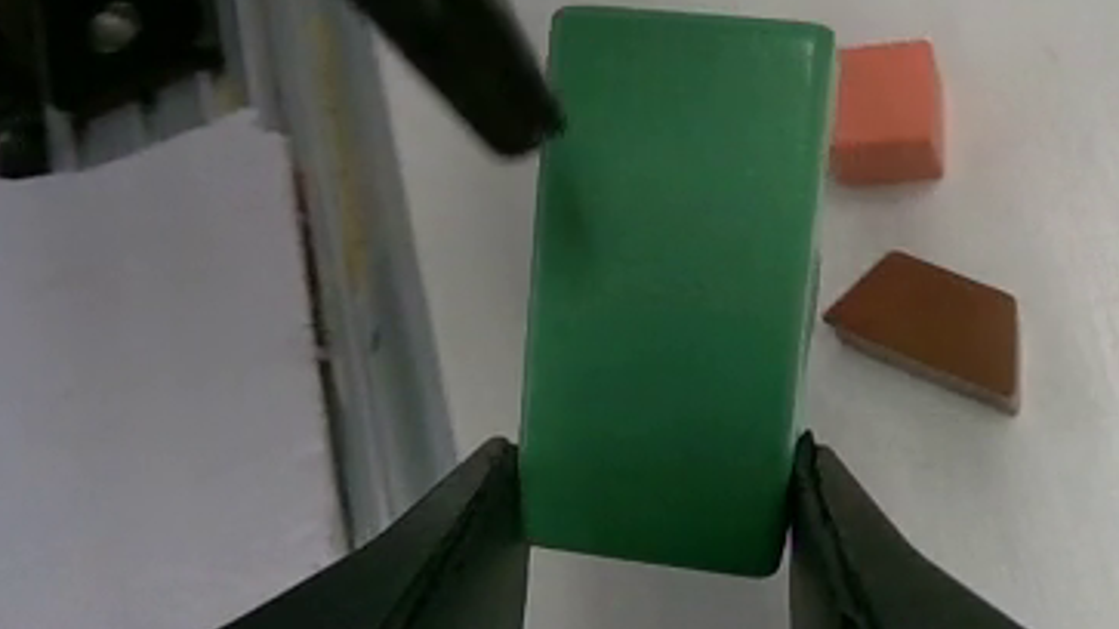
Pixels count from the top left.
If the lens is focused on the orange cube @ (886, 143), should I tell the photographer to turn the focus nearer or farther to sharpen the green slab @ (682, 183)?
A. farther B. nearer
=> B
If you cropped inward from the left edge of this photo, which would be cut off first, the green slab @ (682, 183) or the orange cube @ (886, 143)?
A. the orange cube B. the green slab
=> B
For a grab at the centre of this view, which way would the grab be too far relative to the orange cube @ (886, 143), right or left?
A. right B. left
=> B
